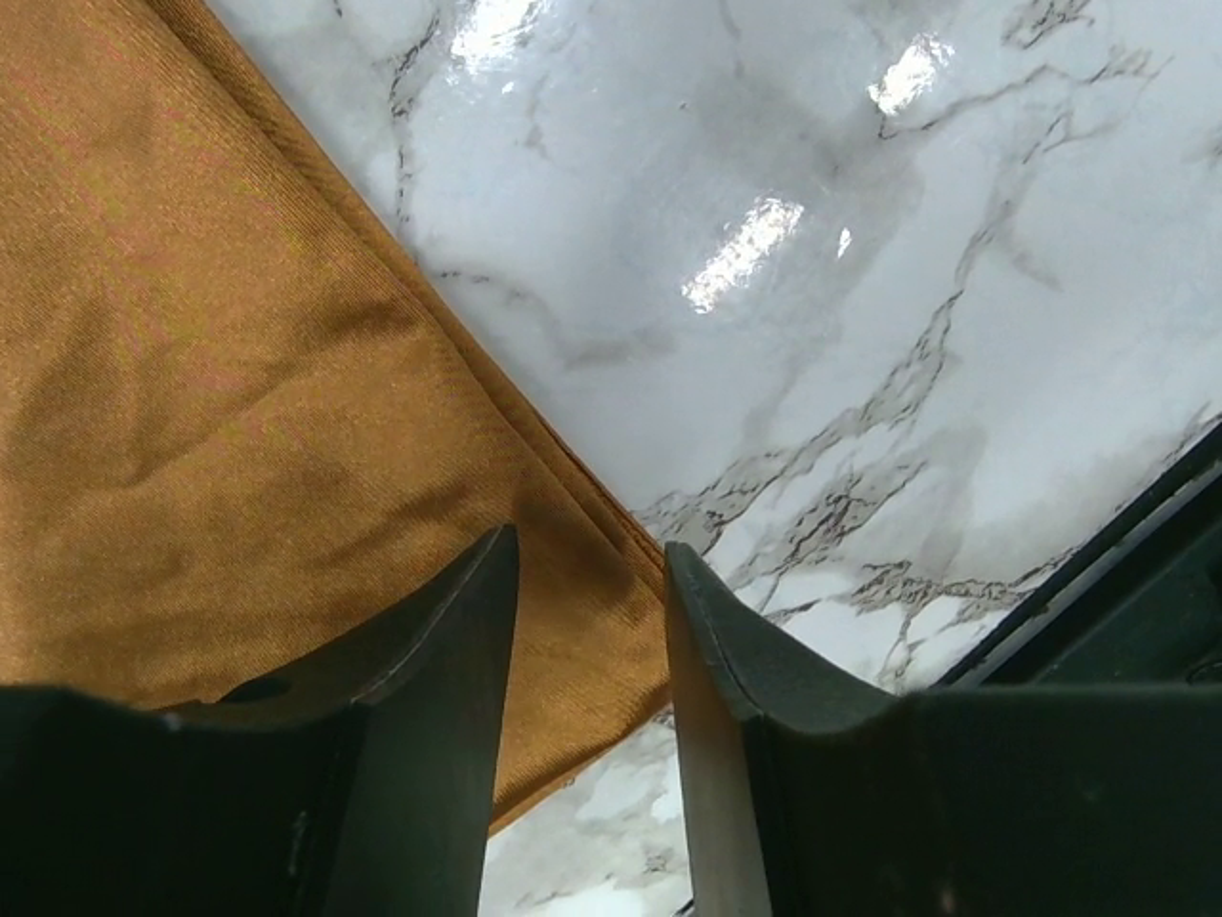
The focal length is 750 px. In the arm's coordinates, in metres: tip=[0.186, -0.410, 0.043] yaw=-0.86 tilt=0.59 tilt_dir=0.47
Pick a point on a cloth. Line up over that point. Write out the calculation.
Cloth: at (256, 430)
Where the gripper would land: (572, 520)
Error right in the picture: about -0.066 m
Error up in the picture: about 0.023 m
Picture right, in the arm's axes = (cos(yaw), sin(yaw)) = (cos(-0.86), sin(-0.86)) = (0.652, -0.758)
Picture up, in the arm's axes = (-sin(yaw), cos(yaw)) = (0.758, 0.652)
Move = error right * picture right + error up * picture up = -0.066 * (0.652, -0.758) + 0.023 * (0.758, 0.652) = (-0.026, 0.065) m
New position = tip + move = (0.186, -0.410) + (-0.026, 0.065) = (0.160, -0.345) m
Length of the move = sqrt((-0.026)^2 + 0.065^2) = 0.070 m
Lined up before the move (within 0.02 m)? 0.070 >= 0.02, so no
